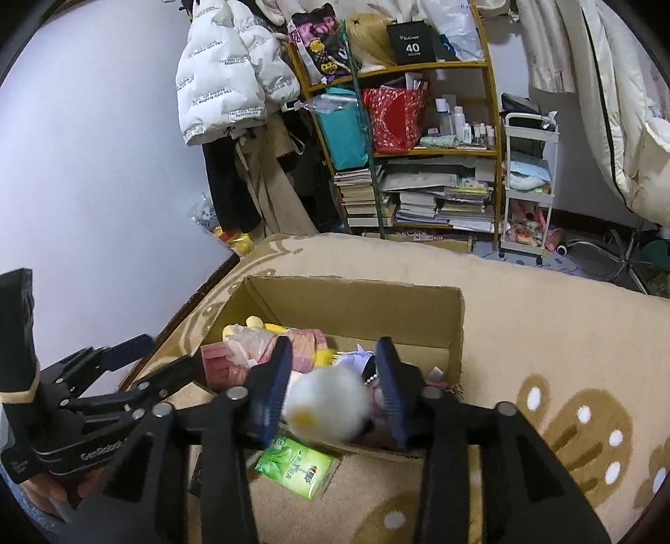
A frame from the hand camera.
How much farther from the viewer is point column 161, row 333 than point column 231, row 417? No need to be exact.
1.01 meters.
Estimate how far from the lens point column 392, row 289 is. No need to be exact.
0.24 meters.
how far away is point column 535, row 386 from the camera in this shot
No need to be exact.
0.21 meters.
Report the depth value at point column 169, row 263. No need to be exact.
1.07 meters.
